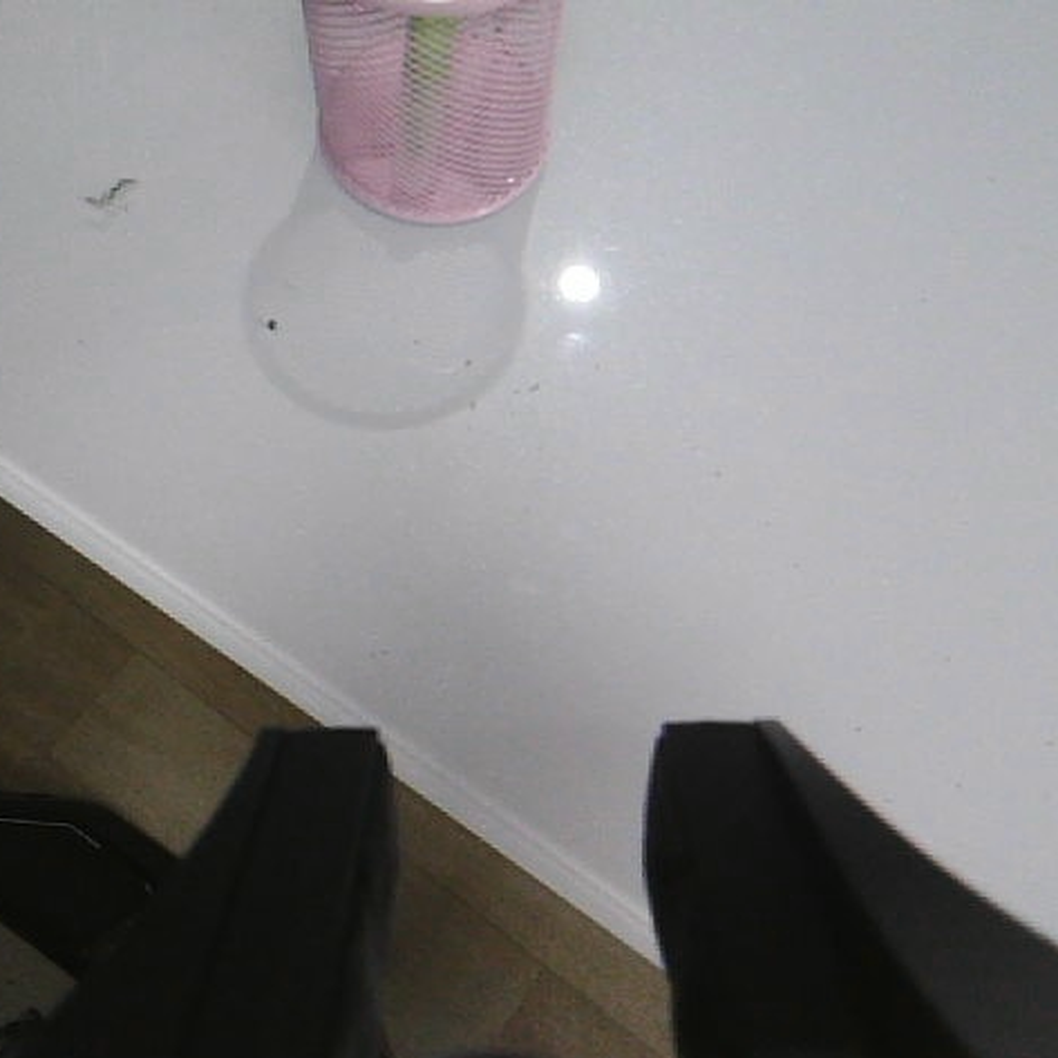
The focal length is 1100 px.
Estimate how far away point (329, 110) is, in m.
0.35
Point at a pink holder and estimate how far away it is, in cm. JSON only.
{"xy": [430, 88], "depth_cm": 31.8}
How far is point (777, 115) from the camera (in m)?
0.40
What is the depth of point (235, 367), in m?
0.36
